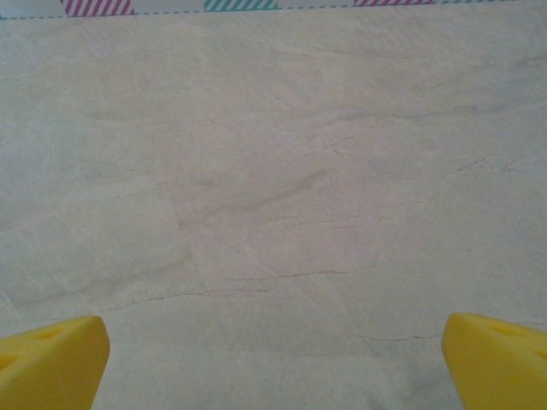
is the camera less than 11 cm away from the surface at (400, 108)
Write 1 for yes and 0 for no. 0
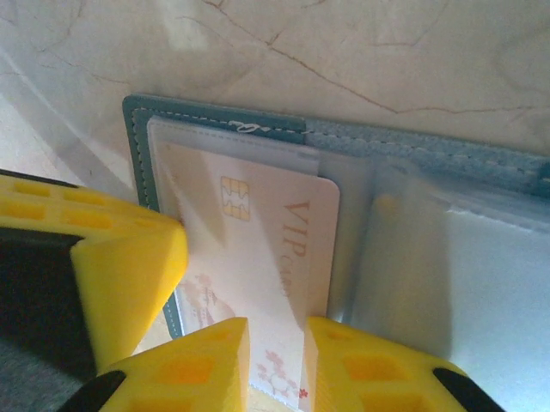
is the camera less than 7.9 cm away from the surface at (49, 174)
Write 1 for yes and 0 for no. 0
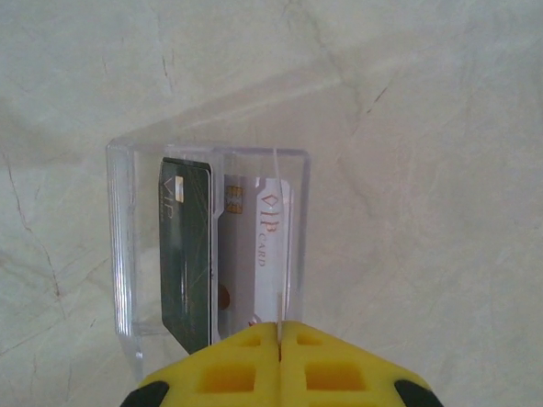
is the camera less than 40 cm away from the surface at (438, 141)
Write 1 for yes and 0 for no. 1
